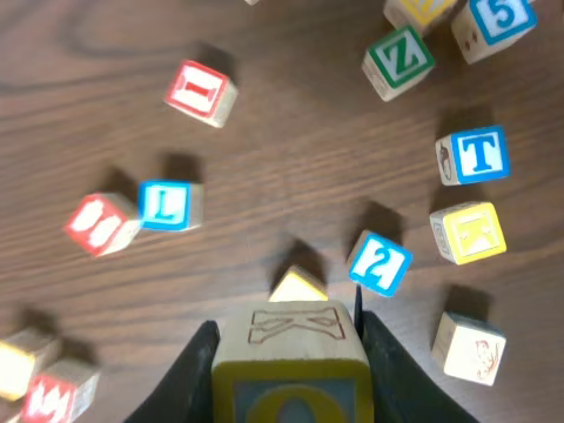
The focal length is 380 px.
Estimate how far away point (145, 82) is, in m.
0.27
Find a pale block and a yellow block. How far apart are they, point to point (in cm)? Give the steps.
Pale block: pixel (469, 342), depth ≈ 22.6 cm
Yellow block: pixel (472, 223), depth ≈ 22.2 cm
Offset in the image plane ≈ 7.1 cm
Depth offset = 22.6 − 22.2 = 0.4 cm
Straight-line distance = √(offset in the image plane² + depth offset²) = √(7.1² + 0.4²) = 7.1 cm
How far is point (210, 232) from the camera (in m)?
0.27
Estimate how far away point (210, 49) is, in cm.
26.5
